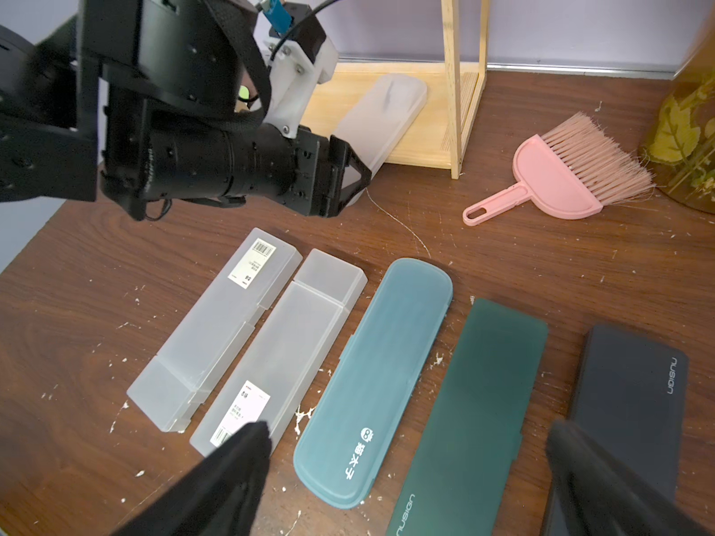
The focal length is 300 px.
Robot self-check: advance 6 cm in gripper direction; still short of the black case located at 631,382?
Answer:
Yes.
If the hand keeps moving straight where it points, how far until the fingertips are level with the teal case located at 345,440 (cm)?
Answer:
11.3
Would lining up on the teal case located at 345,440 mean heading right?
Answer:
No.
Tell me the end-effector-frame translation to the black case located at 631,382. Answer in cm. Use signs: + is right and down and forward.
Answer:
(18.5, 9.4, 11.6)
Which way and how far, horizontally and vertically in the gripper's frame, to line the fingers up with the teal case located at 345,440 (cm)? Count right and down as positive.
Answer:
(-4.7, 15.8)
